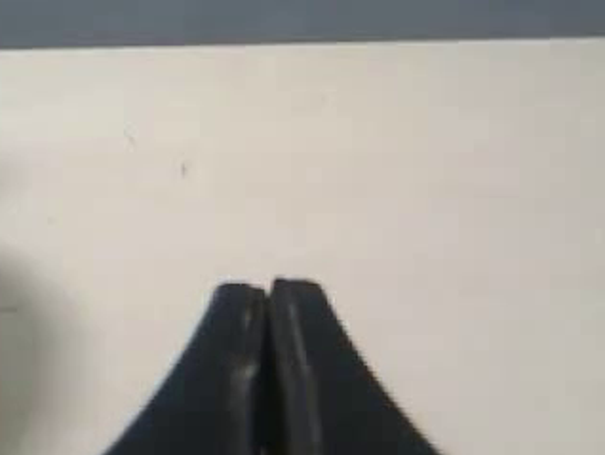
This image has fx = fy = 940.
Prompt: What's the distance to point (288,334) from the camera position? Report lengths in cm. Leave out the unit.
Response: 10.2

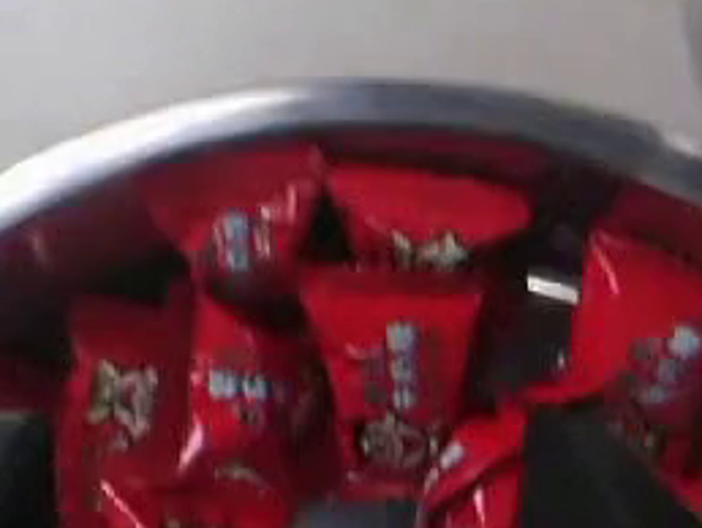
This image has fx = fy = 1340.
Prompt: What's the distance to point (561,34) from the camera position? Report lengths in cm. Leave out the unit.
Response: 23.3

